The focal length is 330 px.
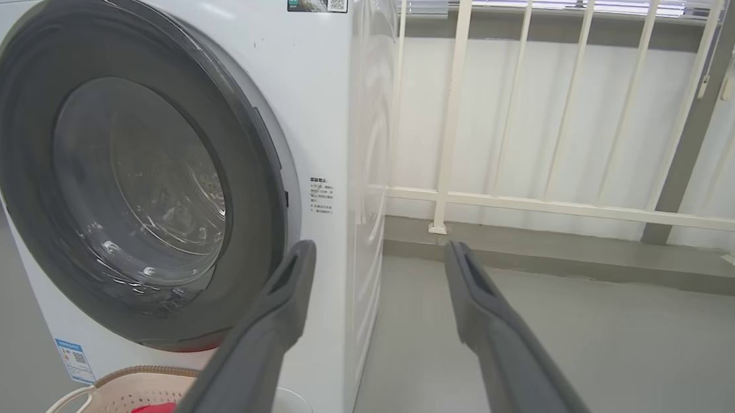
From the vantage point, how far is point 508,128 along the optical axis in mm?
1103

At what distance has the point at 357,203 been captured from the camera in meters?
0.436

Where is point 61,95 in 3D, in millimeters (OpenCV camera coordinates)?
(-393, -143, 402)

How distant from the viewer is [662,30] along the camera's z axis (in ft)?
3.170

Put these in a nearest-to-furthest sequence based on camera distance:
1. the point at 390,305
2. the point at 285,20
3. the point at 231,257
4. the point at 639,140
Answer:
the point at 285,20 < the point at 231,257 < the point at 390,305 < the point at 639,140

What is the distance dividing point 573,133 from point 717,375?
764mm

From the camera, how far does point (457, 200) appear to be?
115.2cm

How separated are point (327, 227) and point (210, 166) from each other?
0.570ft

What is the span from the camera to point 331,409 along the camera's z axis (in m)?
0.514

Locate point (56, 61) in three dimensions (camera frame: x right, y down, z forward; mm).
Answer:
(-373, -173, 371)

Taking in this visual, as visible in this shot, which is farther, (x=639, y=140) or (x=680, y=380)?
(x=639, y=140)

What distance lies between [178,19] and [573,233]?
138.6cm

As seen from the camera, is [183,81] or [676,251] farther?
[676,251]

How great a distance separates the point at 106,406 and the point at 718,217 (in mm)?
1751

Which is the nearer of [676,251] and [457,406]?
[457,406]

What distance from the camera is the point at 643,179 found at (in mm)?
1126

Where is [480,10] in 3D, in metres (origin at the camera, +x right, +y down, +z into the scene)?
(0.361, -0.628, 1.013)

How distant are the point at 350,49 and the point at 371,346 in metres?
0.654

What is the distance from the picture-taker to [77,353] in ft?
1.953

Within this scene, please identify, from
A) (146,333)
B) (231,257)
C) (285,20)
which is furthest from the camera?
(146,333)

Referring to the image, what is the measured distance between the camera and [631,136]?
108.9cm

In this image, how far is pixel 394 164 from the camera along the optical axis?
3.909ft

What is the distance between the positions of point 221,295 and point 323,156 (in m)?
0.230
